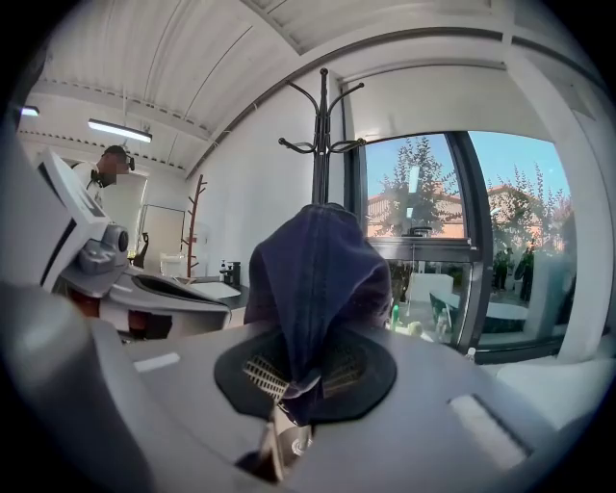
**Question:** What's the additional depth of pixel x=189, y=266 compared with the coat stand near x=323, y=143? Reply in plain English.
**Answer:** Roughly 2.3 feet.

**Question:** What's the additional depth of pixel x=212, y=234 compared with pixel x=365, y=150? Reply in plain English.
**Answer:** Roughly 1.8 feet.

**Question:** What's the additional depth of pixel x=188, y=187 compared with pixel x=230, y=184? Reply in plain English.
**Answer:** Roughly 5.3 feet.

**Question:** Find the distance between pixel x=191, y=162 and the camera. Reply in plain English.
**Answer:** Estimated at 8.8 feet.

**Question:** What is the Euclidean distance between pixel x=191, y=162 and the coat stand near x=323, y=143? Reply in plain English.
**Answer:** approx 13.4 feet

**Question:** How far from pixel x=182, y=204 is pixel x=189, y=266? Reply in plain English.
**Answer:** My estimate is 9.8 feet.

